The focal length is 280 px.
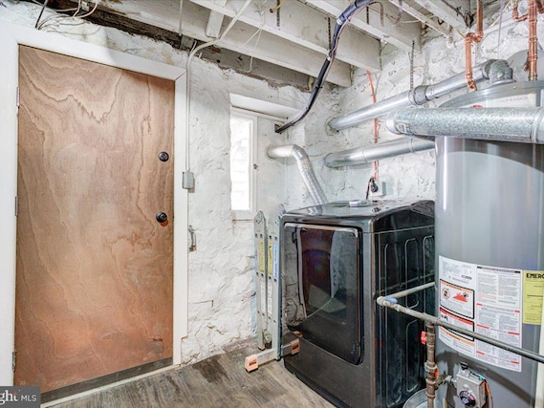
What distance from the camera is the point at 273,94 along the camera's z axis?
7.17ft

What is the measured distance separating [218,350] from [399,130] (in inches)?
70.4

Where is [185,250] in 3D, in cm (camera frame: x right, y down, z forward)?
(-55, 30, 180)

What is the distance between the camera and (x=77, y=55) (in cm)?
151

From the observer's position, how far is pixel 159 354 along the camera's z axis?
1719 mm

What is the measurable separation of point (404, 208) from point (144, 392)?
1.70m

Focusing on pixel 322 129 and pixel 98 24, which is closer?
pixel 98 24

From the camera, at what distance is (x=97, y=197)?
1566 mm

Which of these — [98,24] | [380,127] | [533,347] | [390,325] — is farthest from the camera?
[380,127]

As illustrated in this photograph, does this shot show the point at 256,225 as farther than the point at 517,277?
Yes

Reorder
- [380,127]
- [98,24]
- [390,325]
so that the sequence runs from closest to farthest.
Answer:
[390,325] < [98,24] < [380,127]

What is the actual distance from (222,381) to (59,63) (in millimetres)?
1958

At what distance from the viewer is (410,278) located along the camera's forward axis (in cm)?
131

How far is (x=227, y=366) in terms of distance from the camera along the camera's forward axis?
1778 mm

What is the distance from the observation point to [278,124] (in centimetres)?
251

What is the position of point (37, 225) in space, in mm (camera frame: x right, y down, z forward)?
(-1182, 111, 1433)

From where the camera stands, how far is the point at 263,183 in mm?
2421

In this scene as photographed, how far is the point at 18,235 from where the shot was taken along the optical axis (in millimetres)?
1392

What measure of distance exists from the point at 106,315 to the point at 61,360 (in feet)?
0.90

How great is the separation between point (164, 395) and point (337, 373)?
0.95 metres

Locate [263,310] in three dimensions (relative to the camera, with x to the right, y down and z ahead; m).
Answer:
(-0.06, 0.76, 1.98)

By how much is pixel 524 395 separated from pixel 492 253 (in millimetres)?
442

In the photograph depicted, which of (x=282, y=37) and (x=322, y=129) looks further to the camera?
(x=322, y=129)
